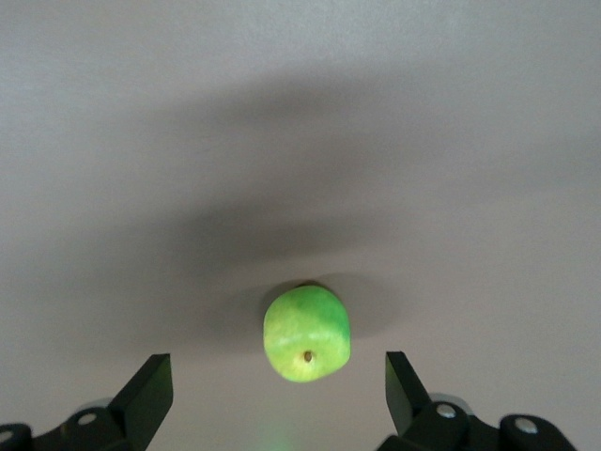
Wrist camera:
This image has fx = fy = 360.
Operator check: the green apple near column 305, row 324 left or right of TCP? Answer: right
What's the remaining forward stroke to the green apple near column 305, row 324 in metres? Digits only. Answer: 0.130
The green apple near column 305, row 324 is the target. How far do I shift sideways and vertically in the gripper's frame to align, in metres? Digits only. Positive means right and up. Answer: 0.014, -0.035
